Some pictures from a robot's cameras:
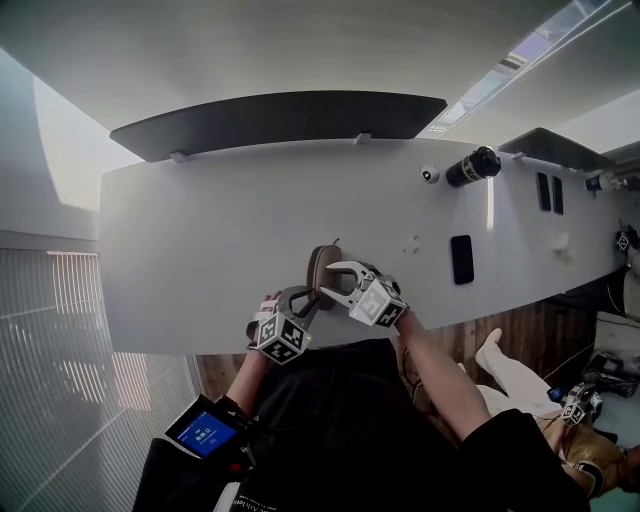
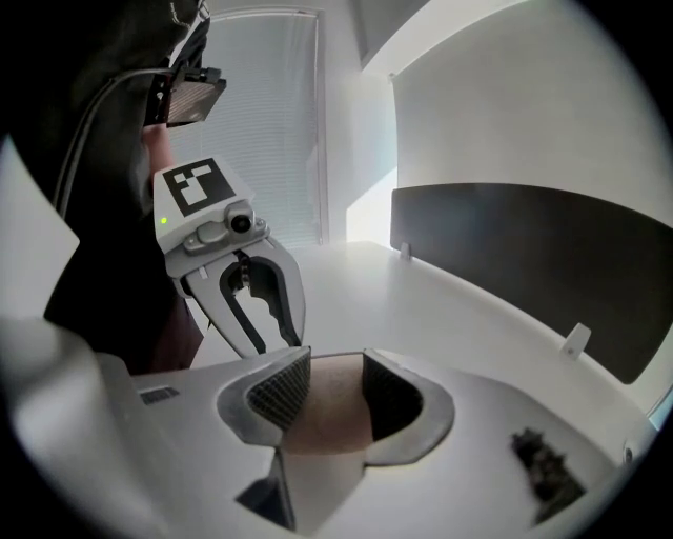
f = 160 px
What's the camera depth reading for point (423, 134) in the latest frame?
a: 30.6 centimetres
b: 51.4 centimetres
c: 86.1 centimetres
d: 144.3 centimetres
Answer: b
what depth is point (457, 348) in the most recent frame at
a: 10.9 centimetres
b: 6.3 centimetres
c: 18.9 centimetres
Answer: c
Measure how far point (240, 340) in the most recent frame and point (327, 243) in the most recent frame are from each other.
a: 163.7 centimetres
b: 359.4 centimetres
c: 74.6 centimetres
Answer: c
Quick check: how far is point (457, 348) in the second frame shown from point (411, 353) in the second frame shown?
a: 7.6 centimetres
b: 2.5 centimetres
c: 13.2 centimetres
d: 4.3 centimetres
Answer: a
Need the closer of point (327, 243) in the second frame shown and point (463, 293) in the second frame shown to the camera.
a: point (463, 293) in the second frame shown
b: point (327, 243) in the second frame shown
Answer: a
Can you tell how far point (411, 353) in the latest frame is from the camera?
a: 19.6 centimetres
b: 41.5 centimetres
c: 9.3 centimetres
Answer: a
